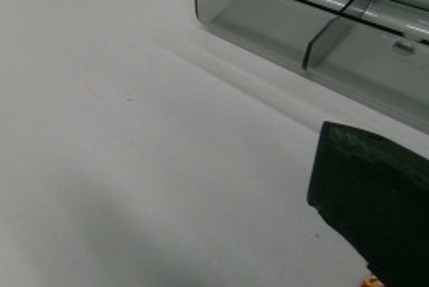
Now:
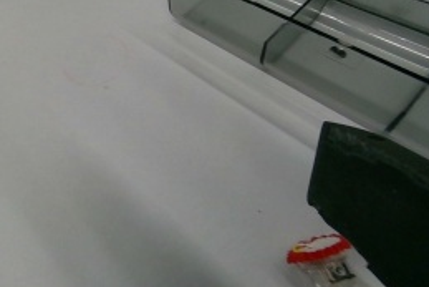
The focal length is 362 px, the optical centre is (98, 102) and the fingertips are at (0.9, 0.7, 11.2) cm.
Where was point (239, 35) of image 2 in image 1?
[274, 40]
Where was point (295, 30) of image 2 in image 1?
[345, 27]
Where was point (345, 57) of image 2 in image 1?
[413, 53]
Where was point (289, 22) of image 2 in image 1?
[339, 17]
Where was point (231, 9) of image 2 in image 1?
[266, 9]
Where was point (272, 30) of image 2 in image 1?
[318, 29]
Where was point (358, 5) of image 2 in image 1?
[408, 2]
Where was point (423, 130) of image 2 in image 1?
out of view
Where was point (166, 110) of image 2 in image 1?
[197, 122]
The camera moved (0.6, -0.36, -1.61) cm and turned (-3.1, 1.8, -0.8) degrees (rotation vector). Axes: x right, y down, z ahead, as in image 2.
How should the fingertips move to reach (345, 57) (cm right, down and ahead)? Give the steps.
Same point in image 1: (413, 53)
Lens distortion: small
Without the rotation = (413, 53) rotated by (3.1, -1.8, 0.8) degrees = (397, 39)
Shift in x = 397 - 345 = 52 px
Pixels from centre = 397 - 98 = 299 px
Depth = (focal length * move right - pixels from centre * move ahead) / shift = (362 * 0.6 - 299 * (-1.61)) / 52 = (217.2 - (-481.39)) / 52 = 698.59 / 52 = 13.4 cm
Right of the camera = (x - centre x) * depth / focal length = (345 - 98) * 13.4 / 362 = 9.1 cm
Down from the camera = (y - centre y) * depth / focal length = (57 - 102) * 13.4 / 362 = -1.7 cm
From the fingertips = (right, down, depth) - fingertips = (9.1, -1.7, 13.4) - (0.9, 0.7, 11.2) = (8.2, -2.4, 2.2) cm
Would closing now pinch that exact spot? no
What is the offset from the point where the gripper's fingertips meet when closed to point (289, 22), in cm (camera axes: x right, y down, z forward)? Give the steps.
Same point in image 1: (339, 17)
Lens distortion: small
Without the rotation = (339, 17) rotated by (3.1, -1.8, 0.8) degrees = (327, 1)
Shift in x = 327 - 289 = 38 px
Pixels from centre = 327 - 98 = 229 px
Depth = (focal length * move right - pixels from centre * move ahead) / shift = (362 * 0.6 - 229 * (-1.61)) / 38 = (217.2 - (-368.69)) / 38 = 585.89 / 38 = 15.4 cm
Right of the camera = (x - centre x) * depth / focal length = (289 - 98) * 15.4 / 362 = 8.1 cm
Down from the camera = (y - centre y) * depth / focal length = (22 - 102) * 15.4 / 362 = -3.4 cm
From the fingertips = (right, down, depth) - fingertips = (8.1, -3.4, 15.4) - (0.9, 0.7, 11.2) = (7.2, -4.1, 4.2) cm
Would closing now pinch that exact spot? no
